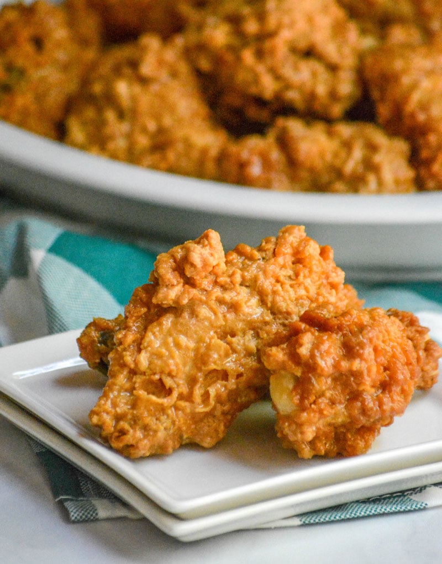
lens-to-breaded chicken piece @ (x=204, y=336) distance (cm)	39
